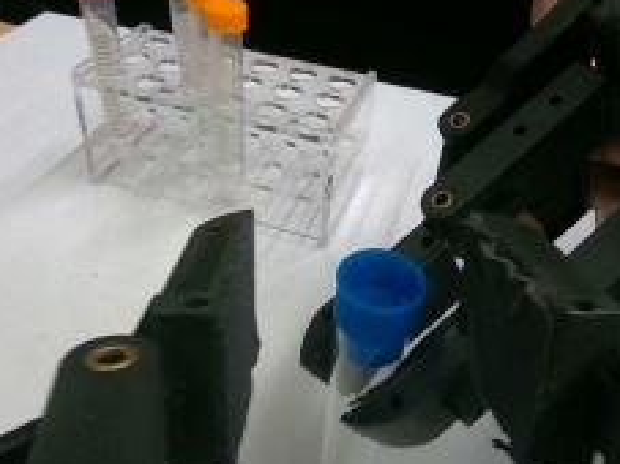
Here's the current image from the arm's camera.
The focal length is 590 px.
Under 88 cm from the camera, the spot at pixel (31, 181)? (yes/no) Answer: Yes.
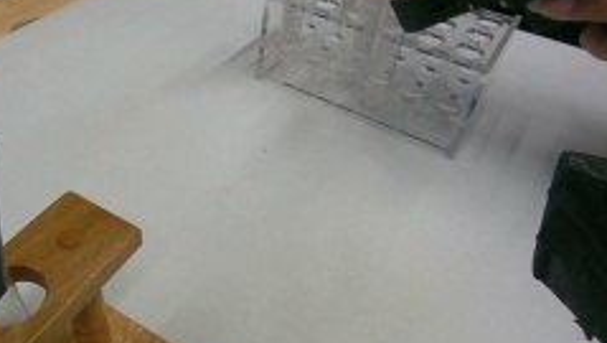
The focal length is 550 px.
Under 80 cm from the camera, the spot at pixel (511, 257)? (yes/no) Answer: Yes.
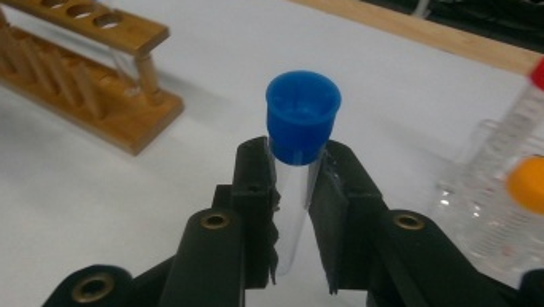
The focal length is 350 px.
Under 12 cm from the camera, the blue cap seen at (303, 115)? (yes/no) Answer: Yes.
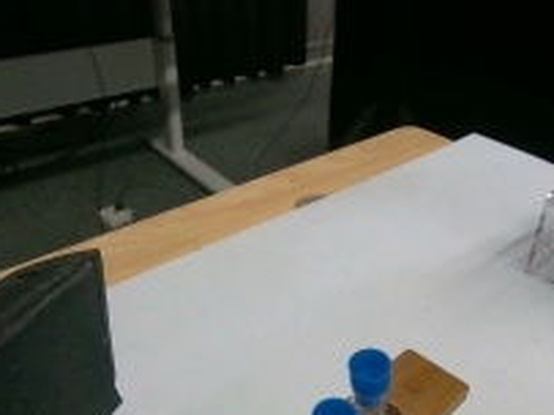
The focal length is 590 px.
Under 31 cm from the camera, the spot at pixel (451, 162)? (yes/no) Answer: No.
